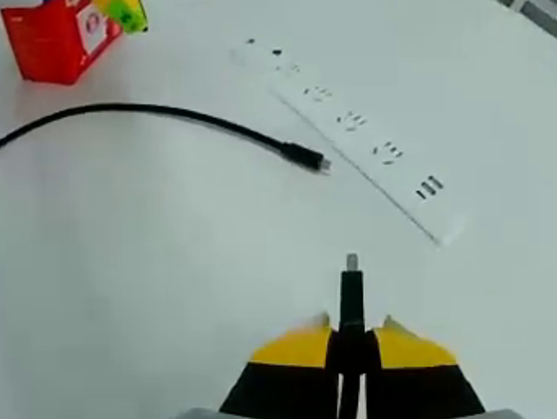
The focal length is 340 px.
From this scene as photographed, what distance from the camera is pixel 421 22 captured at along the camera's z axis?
39.4 centimetres

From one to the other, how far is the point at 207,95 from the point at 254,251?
14.6cm

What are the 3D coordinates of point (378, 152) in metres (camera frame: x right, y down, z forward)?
(0.076, -0.043, 0.253)

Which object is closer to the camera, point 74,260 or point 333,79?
point 74,260

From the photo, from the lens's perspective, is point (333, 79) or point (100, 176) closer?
point (100, 176)

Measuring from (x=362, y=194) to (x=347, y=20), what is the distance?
0.260 m

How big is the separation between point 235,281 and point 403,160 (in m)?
0.154

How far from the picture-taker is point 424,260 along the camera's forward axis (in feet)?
0.679

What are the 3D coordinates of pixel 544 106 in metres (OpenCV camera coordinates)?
(0.326, -0.120, 0.317)

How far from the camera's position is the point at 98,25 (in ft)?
0.913

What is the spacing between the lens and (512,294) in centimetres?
19.3

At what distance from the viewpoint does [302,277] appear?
0.199 meters

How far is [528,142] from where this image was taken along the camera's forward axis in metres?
0.276

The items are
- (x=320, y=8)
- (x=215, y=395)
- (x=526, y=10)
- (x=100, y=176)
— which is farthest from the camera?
(x=526, y=10)

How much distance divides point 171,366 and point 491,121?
0.341 meters

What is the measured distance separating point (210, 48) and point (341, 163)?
18.5 centimetres

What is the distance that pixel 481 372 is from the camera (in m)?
0.166

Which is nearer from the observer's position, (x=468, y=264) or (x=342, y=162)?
(x=468, y=264)

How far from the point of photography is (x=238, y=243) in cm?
20.8

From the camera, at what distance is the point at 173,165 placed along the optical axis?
0.235 metres

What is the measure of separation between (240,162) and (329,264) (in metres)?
0.095

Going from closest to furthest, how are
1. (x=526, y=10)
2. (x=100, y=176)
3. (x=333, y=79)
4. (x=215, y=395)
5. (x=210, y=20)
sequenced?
1. (x=215, y=395)
2. (x=100, y=176)
3. (x=333, y=79)
4. (x=210, y=20)
5. (x=526, y=10)

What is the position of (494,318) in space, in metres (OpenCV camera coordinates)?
(0.134, 0.077, 0.184)
